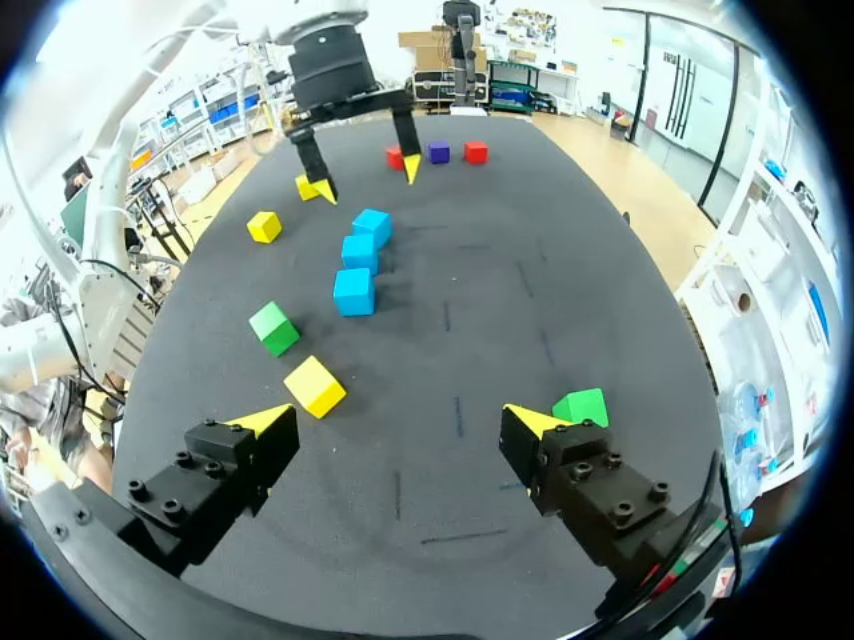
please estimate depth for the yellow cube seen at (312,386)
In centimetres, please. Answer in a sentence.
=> In this image, the depth of the yellow cube seen at (312,386) is roughly 18.3 cm.
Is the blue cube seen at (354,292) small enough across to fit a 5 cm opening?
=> Yes.
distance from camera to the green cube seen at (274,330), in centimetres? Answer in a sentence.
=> The range from the camera to the green cube seen at (274,330) is 21.3 cm.
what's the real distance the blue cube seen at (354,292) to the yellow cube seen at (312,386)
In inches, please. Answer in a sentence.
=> The blue cube seen at (354,292) and the yellow cube seen at (312,386) sit about 3.3 in from each other.
